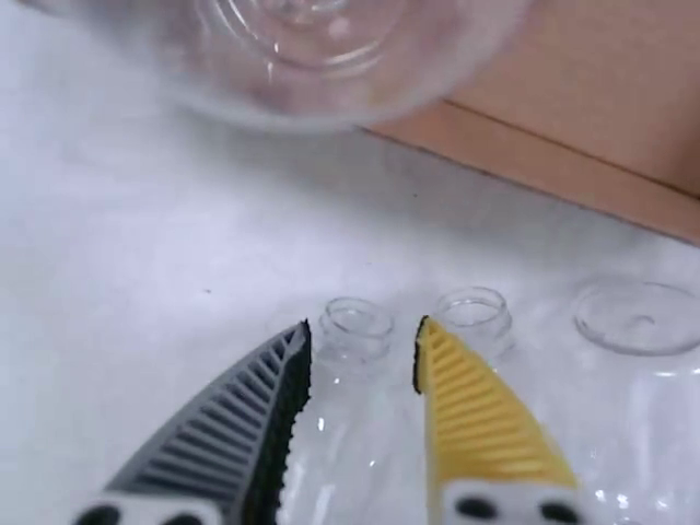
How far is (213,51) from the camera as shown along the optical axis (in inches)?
4.52

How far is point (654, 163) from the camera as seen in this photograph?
0.427 ft

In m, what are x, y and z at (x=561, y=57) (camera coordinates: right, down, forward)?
(0.050, -0.050, 0.119)

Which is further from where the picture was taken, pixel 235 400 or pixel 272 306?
pixel 272 306

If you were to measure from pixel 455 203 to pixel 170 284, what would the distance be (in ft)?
0.269

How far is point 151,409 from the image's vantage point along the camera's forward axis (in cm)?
15.5

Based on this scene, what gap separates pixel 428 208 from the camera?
0.437 ft

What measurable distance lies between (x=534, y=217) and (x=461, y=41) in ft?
0.165

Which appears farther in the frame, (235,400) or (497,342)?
(497,342)

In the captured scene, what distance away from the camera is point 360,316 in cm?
14.5

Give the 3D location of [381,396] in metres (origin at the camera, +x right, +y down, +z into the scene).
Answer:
(0.009, 0.042, 0.158)

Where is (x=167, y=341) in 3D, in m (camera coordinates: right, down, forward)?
(-0.054, 0.023, 0.145)

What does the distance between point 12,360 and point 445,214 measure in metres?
0.132

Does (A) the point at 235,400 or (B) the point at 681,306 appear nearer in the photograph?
(A) the point at 235,400

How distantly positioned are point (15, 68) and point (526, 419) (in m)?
0.136

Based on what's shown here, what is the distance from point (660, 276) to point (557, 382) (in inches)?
1.74

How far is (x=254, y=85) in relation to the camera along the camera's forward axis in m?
0.118

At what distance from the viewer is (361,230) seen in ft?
0.441

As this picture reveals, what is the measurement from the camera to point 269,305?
14.2cm

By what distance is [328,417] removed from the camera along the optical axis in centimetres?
16.0
